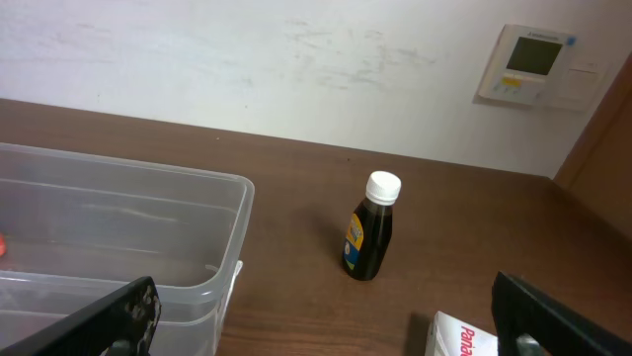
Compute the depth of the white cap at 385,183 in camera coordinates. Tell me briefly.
Around 0.294 metres.
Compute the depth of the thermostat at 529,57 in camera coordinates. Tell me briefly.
Around 0.580 metres.
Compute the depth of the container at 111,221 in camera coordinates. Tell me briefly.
Around 0.296 metres.
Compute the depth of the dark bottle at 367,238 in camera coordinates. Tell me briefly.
Around 0.312 metres.
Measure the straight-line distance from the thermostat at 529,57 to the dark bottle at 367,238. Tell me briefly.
Approximately 0.516 metres.
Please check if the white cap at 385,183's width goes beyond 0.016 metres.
yes
